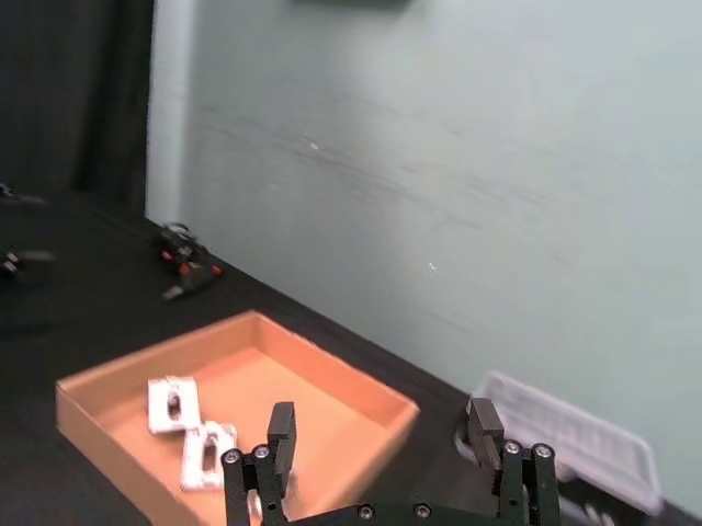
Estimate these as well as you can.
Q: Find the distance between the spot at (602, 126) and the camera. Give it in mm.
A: 603 mm
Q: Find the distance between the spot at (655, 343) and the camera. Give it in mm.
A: 609 mm
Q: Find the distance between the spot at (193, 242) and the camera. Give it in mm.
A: 592 mm
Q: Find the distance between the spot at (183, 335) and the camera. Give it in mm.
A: 464 mm
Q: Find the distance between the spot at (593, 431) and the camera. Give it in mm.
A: 396 mm
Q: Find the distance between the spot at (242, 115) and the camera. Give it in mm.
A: 981 mm
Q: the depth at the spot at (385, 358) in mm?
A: 519 mm
